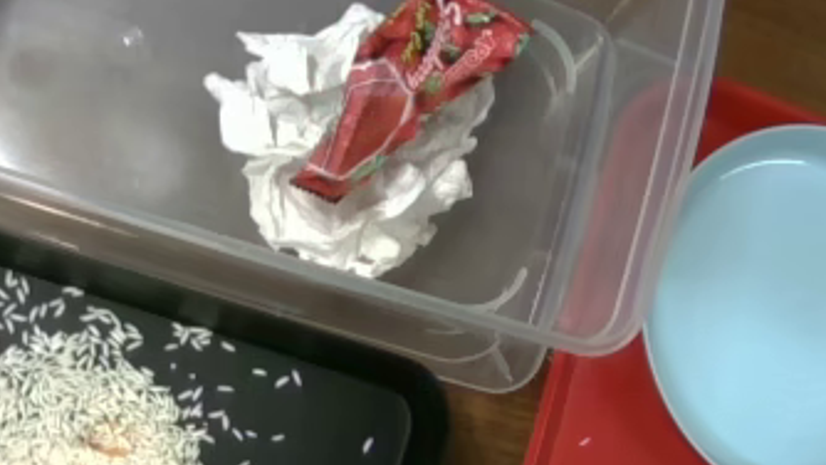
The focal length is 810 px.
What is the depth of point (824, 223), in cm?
40.1
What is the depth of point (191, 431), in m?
0.330
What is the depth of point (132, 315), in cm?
33.2
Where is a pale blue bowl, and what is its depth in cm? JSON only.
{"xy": [819, 332], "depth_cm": 39.4}
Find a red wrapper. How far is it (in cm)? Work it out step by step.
Pixel: (451, 38)
Edge pixels: (360, 47), (424, 119)
Size in pixels = sqrt((424 - 360)^2 + (119 - 47)^2) = 96 px
Real size ≈ 4.0 cm
Depth = focal length * real size / size in pixels = 810 * 4.0 / 96 = 33.8 cm
